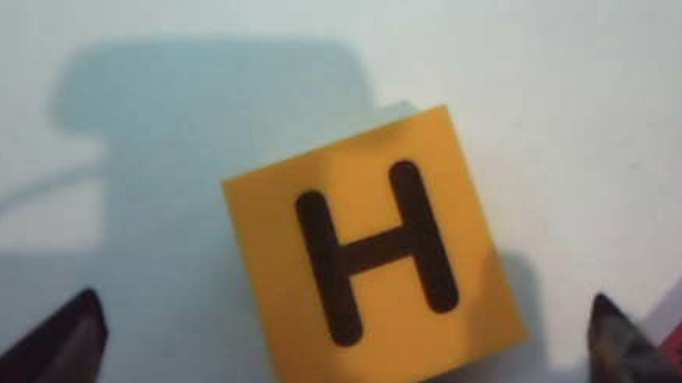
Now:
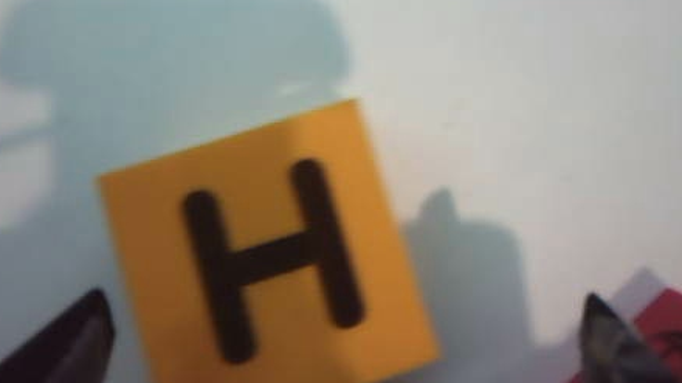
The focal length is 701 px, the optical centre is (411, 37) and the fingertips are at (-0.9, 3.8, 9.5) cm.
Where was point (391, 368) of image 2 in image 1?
[484, 347]
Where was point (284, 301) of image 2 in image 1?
[386, 289]
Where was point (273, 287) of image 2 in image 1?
[376, 277]
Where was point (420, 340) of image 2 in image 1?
[510, 322]
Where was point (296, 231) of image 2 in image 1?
[395, 226]
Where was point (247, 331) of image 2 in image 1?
[355, 316]
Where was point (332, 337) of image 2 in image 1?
[430, 321]
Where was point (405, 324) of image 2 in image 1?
[495, 308]
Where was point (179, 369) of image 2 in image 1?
[295, 354]
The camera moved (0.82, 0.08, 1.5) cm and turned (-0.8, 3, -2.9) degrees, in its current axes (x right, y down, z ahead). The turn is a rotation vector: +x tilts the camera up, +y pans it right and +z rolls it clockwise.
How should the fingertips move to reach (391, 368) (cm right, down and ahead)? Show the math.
Match in image 1: (484, 347)
Lens distortion: small
Without the rotation = (484, 347) rotated by (0.8, -3, 2.9) degrees = (431, 337)
Disparity in x = 431 − 391 = 40 px
Pixels from centre = 431 − 411 = 20 px
Depth = (focal length × move right − pixels from centre × move ahead) ÷ disparity = (701 × 0.82 − 20 × 1.5) ÷ 40 = (574.82 − 30) ÷ 40 = 544.82 ÷ 40 = 13.6 cm
Right of the camera = (x − centre x) × depth ÷ focal length = (391 − 411) × 13.6 ÷ 701 = -0.4 cm
Down from the camera = (y − centre y) × depth ÷ focal length = (368 − 37) × 13.6 ÷ 701 = 6.4 cm
From the fingertips = (right, down, depth) − fingertips = (-0.4, 6.4, 13.6) − (-0.9, 3.8, 9.5) = (0.5, 2.6, 4.1) cm
Would the fingertips close on that exact spot? no
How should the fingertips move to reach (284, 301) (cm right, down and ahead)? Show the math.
Match in image 1: (386, 289)
Lens distortion: small
Without the rotation = (386, 289) rotated by (0.8, -3, 2.9) degrees = (337, 276)
Disparity in x = 337 − 284 = 53 px
Pixels from centre = 337 − 411 = -74 px
Depth = (focal length × move right − pixels from centre × move ahead) ÷ disparity = (701 × 0.82 − (-74) × 1.5) ÷ 53 = (574.82 − (-111)) ÷ 53 = 685.82 ÷ 53 = 12.9 cm
Right of the camera = (x − centre x) × depth ÷ focal length = (284 − 411) × 12.9 ÷ 701 = -2.3 cm
Down from the camera = (y − centre y) × depth ÷ focal length = (301 − 37) × 12.9 ÷ 701 = 4.9 cm
From the fingertips = (right, down, depth) − fingertips = (-2.3, 4.9, 12.9) − (-0.9, 3.8, 9.5) = (-1.4, 1.1, 3.4) cm
Would the fingertips close on that exact spot? no
